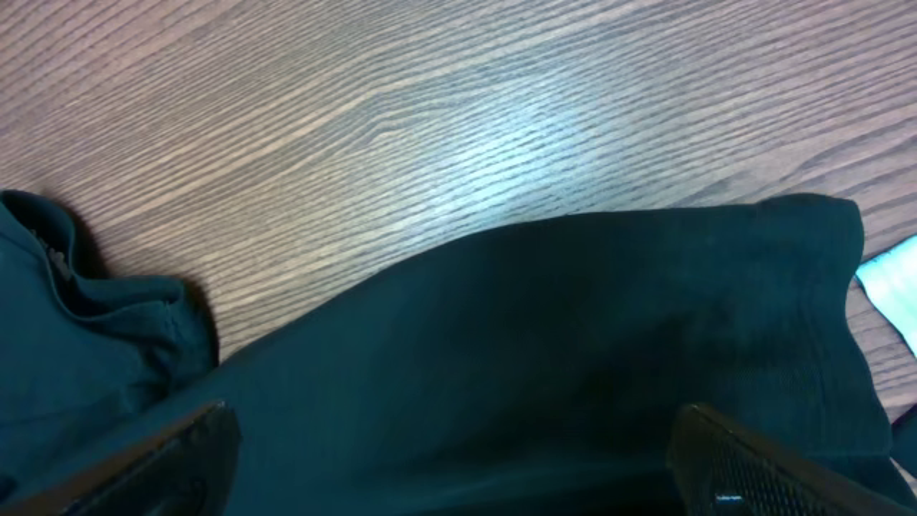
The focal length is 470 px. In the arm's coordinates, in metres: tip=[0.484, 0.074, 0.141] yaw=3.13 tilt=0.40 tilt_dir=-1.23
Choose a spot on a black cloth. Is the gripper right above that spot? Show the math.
Black cloth: at (476, 387)
Going straight down, the gripper lands at: (495, 313)
Error right in the picture ~ -0.010 m
Error up in the picture ~ -0.038 m
Picture right, in the arm's axes = (cos(yaw), sin(yaw)) = (cos(3.13), sin(3.13)) = (-1.000, 0.012)
Picture up, in the arm's axes = (-sin(yaw), cos(yaw)) = (-0.012, -1.000)
Move = error right * picture right + error up * picture up = -0.010 * (-1.000, 0.012) + (-0.038) * (-0.012, -1.000) = (0.010, 0.038) m
Target = tip + move = (0.484, 0.074) + (0.010, 0.038) = (0.494, 0.112) m
Distance to move = sqrt(0.010**2 + 0.038**2) = 0.039 m
Lined up (within 0.02 m)? 0.039 >= 0.02, so no
